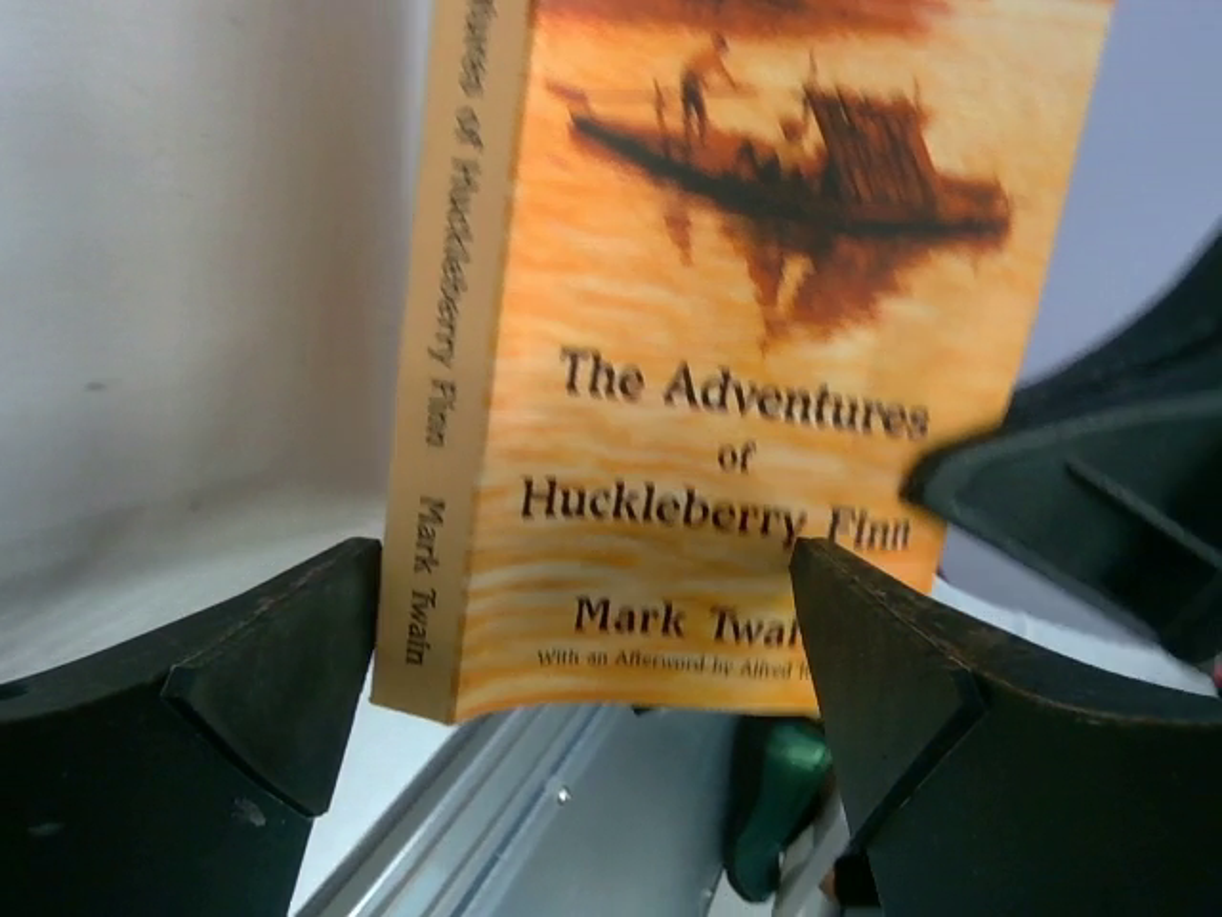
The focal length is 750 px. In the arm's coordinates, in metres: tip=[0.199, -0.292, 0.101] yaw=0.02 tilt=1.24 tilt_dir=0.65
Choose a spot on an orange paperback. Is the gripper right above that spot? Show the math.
Orange paperback: at (707, 440)
Going straight down, the gripper lands at: (249, 494)
Offset right in the image ≈ 0.008 m
Offset up in the image ≈ 0.023 m
Image right, in the arm's axes = (cos(yaw), sin(yaw)) = (cos(0.02), sin(0.02)) = (1.000, 0.020)
Image up, in the arm's axes = (-sin(yaw), cos(yaw)) = (-0.020, 1.000)
Move = offset right × image right + offset up × image up = 0.008 × (1.000, 0.020) + 0.023 × (-0.020, 1.000) = (0.008, 0.023) m
Target = tip + move = (0.199, -0.292) + (0.008, 0.023) = (0.207, -0.269) m
Length of the move = √(0.008² + 0.023²) = 0.024 m
Lined up (within 0.02 m)? 0.024 ≥ 0.02, so no
